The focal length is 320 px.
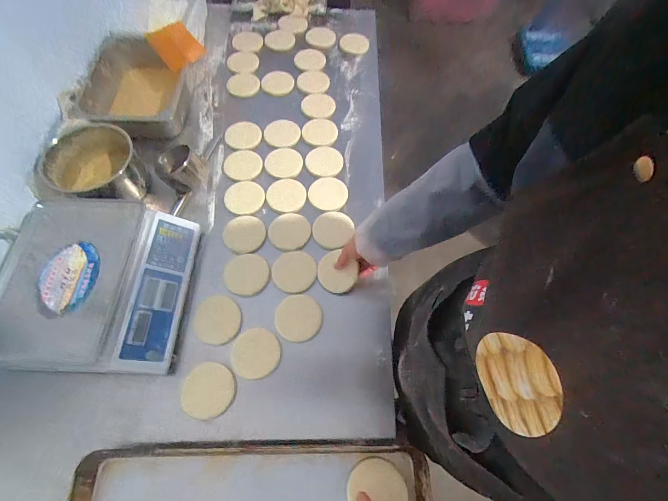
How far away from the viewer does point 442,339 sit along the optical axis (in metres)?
0.432

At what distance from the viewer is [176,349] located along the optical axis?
26.10 inches

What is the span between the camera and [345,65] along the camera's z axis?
1.060 meters

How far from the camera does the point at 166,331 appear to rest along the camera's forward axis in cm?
64.1

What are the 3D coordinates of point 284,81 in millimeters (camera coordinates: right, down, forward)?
(-154, -526, 982)

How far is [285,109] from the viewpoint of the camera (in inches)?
41.05

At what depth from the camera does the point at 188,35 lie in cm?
90.3

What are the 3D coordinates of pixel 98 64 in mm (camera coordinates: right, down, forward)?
(-684, -542, 920)

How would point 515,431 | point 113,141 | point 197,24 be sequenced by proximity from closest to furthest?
point 515,431 → point 113,141 → point 197,24

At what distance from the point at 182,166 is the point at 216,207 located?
0.121 m

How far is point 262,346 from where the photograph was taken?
2.188 feet

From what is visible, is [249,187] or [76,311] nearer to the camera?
[76,311]

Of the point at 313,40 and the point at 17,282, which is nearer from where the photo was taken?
the point at 17,282

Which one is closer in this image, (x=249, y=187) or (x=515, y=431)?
(x=515, y=431)

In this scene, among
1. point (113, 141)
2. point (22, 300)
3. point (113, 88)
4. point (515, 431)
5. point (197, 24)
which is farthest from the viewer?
point (197, 24)

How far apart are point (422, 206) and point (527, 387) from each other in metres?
0.324

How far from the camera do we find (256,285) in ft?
2.337

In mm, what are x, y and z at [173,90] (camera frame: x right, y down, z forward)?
(-520, -519, 1022)

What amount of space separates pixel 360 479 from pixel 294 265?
0.432 metres

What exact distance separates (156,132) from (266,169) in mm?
299

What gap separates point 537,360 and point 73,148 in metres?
0.973

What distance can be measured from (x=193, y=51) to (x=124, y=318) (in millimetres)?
802

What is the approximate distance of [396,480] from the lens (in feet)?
1.874
